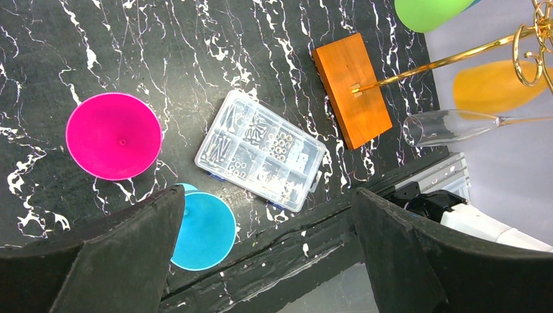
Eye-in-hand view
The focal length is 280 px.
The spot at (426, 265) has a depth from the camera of 3.1 in.
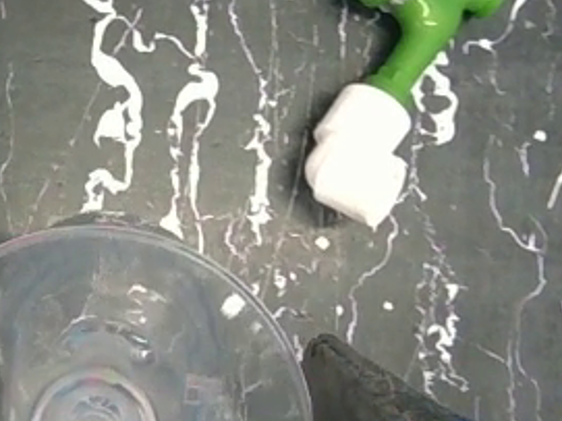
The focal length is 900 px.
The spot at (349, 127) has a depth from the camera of 17.6 in.
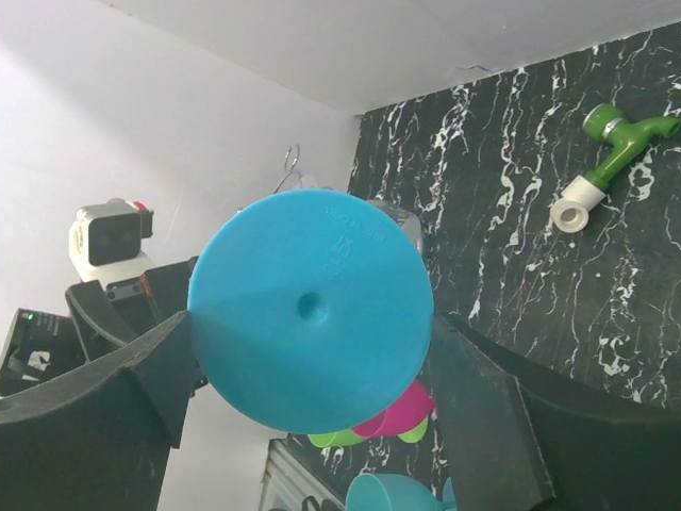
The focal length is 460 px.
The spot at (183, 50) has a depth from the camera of 32.6 in.
